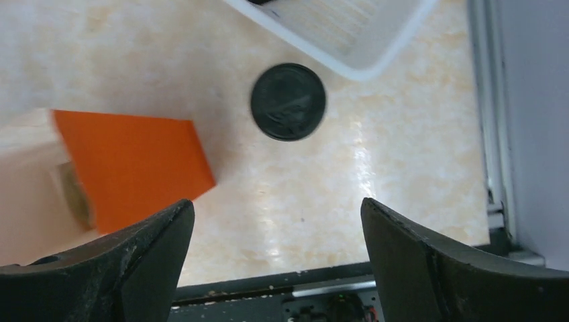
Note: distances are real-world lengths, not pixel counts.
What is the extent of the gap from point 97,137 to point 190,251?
11.68 inches

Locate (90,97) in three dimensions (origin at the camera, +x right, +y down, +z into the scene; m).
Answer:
(-0.309, -0.104, 0.457)

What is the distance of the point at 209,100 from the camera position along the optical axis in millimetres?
447

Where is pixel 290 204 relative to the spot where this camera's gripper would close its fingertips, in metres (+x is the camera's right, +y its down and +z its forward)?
(0.013, 0.045, 0.315)

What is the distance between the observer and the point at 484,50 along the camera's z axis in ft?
1.36

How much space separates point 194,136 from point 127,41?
181 mm

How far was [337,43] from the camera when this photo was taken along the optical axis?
1.381 feet

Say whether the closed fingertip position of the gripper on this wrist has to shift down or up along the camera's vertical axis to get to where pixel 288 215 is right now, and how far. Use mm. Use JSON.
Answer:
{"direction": "down", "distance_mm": 63}

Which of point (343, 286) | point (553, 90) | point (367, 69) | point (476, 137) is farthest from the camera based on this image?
point (343, 286)

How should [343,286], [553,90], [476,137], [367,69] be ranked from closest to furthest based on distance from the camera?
[367,69] → [553,90] → [476,137] → [343,286]

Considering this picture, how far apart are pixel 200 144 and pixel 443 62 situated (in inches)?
15.11

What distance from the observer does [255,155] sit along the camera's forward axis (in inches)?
17.93

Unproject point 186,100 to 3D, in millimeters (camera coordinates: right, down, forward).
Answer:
(-152, -97, 449)

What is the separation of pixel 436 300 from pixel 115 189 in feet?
0.81

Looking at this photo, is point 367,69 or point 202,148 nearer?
point 367,69

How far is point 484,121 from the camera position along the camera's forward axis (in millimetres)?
429

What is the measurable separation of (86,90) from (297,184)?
0.37 m

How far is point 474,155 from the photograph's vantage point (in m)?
0.44

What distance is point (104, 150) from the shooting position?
244mm

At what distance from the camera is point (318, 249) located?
1.547 ft

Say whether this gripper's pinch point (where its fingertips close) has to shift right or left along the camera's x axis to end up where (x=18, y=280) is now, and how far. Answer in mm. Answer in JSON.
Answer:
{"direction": "left", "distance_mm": 42}

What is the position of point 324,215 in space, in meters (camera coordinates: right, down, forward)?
(0.063, 0.083, 0.463)

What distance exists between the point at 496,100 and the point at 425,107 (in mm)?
103

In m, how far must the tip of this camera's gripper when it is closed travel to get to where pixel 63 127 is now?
0.18

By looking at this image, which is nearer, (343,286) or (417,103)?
(417,103)

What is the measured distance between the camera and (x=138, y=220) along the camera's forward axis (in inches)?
10.19
